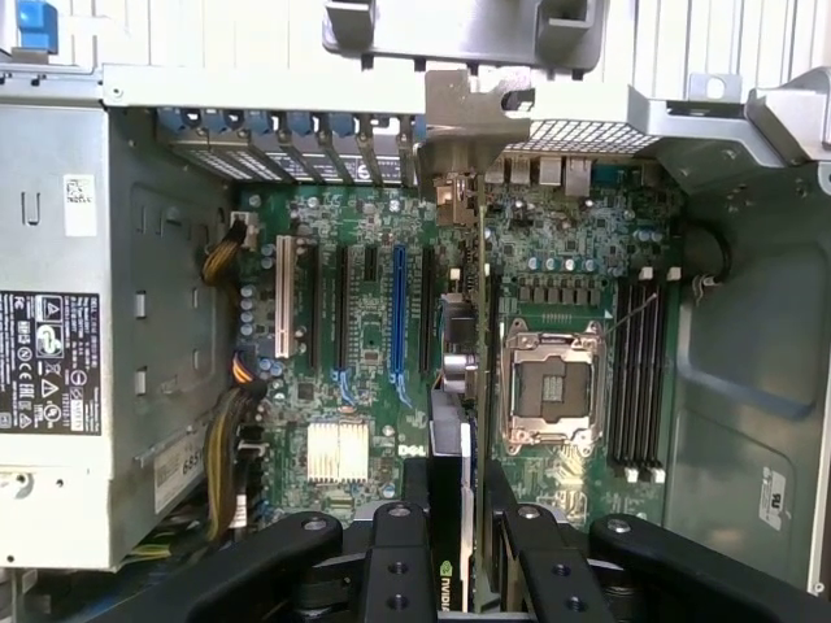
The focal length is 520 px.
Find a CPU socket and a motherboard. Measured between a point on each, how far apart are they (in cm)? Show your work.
CPU socket: pixel (552, 370), depth ≈ 37.5 cm
Motherboard: pixel (356, 273), depth ≈ 36.9 cm
Gap across the image ≈ 15.9 cm
Depth gap = 37.5 − 36.9 = 0.6 cm
Distance = √(gap across the image² + depth gap²) = √(15.9² + 0.6²) = 15.9 cm
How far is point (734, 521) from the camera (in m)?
0.308
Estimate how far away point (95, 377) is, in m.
0.229
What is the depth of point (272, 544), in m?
0.099
